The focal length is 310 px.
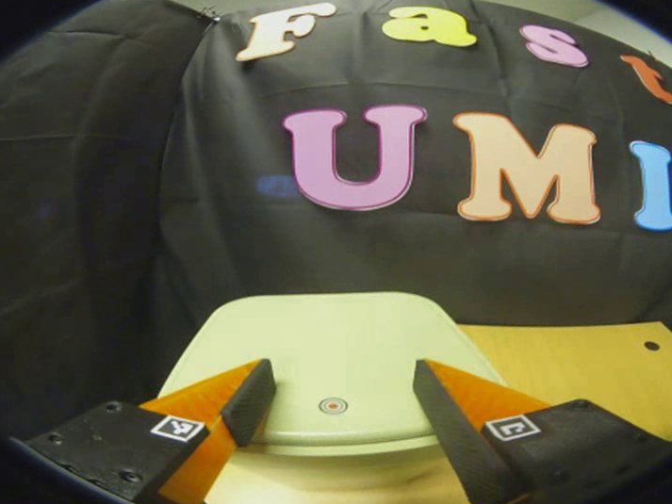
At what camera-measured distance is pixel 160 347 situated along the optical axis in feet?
2.398

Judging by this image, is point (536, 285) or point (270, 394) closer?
point (270, 394)

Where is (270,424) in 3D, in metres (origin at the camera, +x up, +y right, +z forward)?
(-0.098, -0.034, 0.123)

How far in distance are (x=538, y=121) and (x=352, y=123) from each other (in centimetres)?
42.4

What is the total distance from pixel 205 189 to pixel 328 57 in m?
0.518

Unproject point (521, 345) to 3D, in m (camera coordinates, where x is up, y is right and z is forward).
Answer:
(-0.251, 0.436, 0.569)

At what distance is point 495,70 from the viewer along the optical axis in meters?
0.487

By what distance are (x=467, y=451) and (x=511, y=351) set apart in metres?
0.628

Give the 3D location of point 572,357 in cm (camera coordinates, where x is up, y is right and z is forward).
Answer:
(-27.6, 54.1, 47.9)

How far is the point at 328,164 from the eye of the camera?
25.38 inches

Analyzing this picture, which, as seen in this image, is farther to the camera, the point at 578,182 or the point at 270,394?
the point at 578,182

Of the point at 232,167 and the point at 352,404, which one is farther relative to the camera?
the point at 232,167

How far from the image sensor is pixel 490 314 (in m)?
0.656

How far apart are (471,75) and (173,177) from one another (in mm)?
825

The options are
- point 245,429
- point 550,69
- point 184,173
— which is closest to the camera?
point 245,429

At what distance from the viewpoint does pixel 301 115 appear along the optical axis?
2.052ft

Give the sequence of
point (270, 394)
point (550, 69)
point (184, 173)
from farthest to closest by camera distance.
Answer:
point (184, 173), point (550, 69), point (270, 394)

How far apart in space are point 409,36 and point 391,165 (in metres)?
0.393

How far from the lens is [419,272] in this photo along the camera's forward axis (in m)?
0.677

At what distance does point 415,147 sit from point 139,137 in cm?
68.4

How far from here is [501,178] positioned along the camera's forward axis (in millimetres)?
531

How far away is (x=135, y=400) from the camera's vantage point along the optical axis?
1.943 ft

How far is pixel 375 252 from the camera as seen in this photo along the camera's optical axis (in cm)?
69.5
